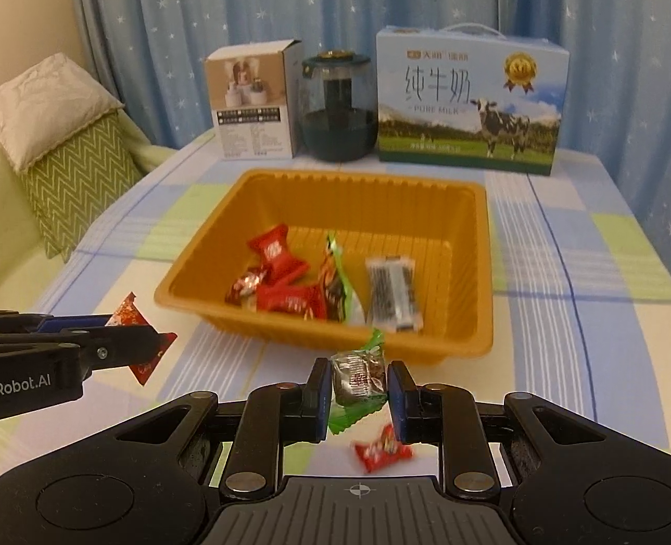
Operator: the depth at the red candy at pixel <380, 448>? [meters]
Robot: 0.249 m
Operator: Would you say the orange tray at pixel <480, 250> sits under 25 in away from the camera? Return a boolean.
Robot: true
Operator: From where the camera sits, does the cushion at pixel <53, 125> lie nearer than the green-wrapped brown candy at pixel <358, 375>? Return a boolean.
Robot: false
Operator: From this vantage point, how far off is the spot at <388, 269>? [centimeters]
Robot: 37.2 cm
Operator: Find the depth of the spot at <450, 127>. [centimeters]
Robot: 53.2 cm
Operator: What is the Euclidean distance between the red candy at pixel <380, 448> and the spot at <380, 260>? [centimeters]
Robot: 19.1 cm
